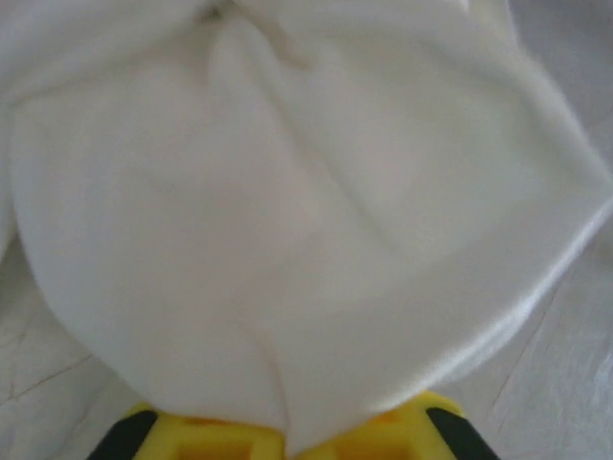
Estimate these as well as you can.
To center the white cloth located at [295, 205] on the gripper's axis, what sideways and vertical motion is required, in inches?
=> right by 0.1 and up by 1.0
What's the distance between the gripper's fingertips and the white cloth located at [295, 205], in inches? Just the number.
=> 1.7
